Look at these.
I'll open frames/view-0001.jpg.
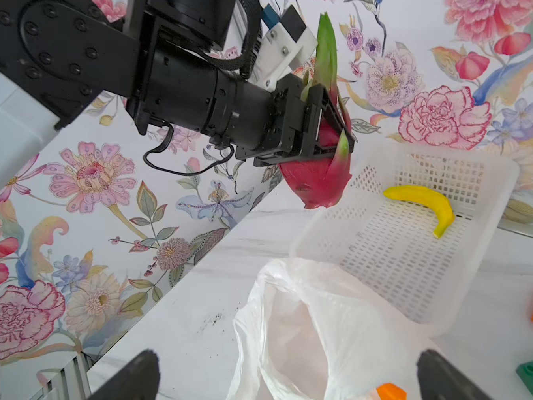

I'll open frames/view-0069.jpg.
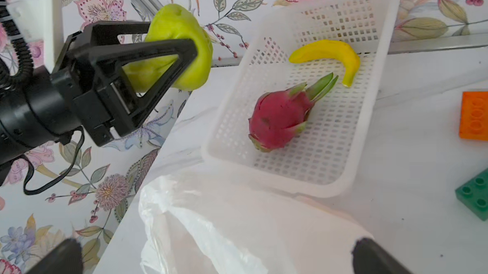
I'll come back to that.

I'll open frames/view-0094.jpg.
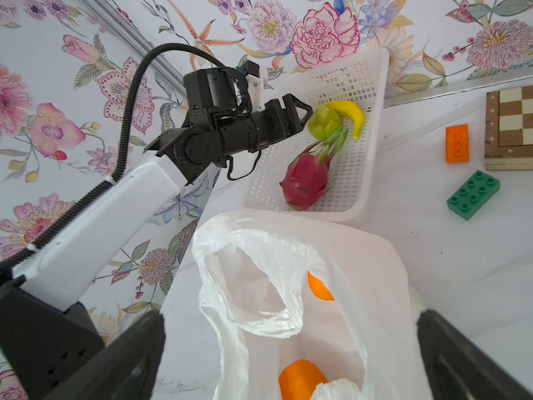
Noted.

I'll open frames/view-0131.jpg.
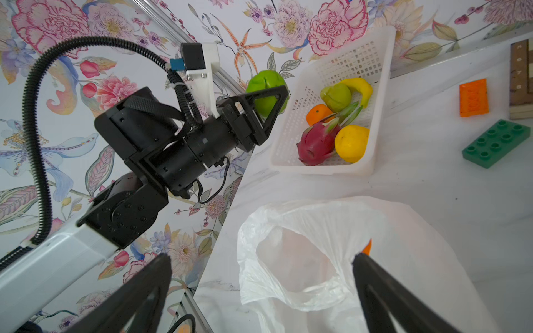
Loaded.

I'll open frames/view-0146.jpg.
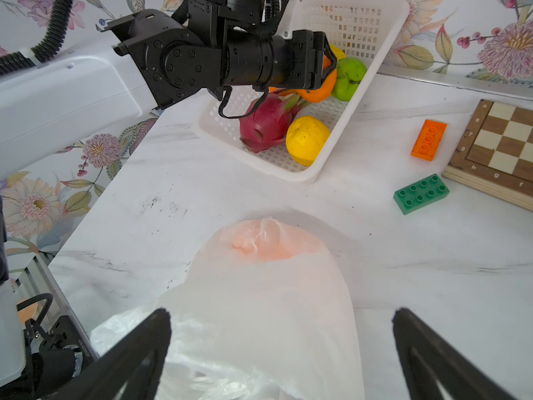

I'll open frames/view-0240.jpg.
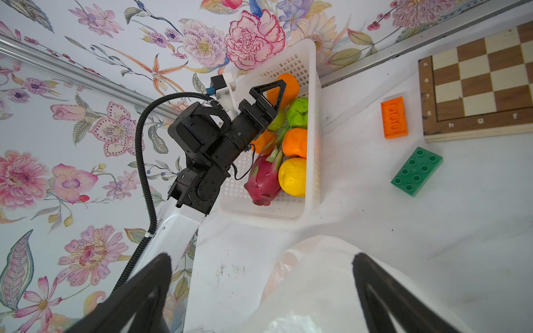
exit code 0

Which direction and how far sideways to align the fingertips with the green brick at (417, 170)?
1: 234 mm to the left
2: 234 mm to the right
2

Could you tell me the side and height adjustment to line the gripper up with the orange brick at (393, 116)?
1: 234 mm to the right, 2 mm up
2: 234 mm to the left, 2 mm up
1

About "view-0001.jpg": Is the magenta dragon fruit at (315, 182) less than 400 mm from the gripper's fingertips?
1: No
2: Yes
2

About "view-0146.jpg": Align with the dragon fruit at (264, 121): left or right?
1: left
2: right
1

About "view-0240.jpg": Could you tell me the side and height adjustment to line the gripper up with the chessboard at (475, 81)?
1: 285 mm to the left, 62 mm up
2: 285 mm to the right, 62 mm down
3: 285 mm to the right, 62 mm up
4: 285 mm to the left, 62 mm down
3

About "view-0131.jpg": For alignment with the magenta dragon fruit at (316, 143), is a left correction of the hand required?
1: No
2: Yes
1

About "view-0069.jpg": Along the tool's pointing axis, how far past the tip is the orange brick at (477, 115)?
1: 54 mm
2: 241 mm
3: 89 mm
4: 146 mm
2

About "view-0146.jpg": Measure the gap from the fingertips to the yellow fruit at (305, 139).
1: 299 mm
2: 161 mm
1

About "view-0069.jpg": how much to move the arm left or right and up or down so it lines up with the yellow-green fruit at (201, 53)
7 mm to the left, 13 mm up

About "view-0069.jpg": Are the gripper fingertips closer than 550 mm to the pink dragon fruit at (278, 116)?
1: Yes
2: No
1

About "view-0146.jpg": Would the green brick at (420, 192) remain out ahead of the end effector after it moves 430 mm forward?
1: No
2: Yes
1

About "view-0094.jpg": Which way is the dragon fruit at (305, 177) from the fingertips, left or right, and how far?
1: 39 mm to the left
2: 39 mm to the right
2

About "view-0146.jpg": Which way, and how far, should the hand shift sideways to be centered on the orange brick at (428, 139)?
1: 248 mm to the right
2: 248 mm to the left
1

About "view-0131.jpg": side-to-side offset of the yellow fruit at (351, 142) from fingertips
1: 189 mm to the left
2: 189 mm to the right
2

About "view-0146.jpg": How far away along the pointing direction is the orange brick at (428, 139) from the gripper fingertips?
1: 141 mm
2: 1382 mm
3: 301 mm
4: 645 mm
3

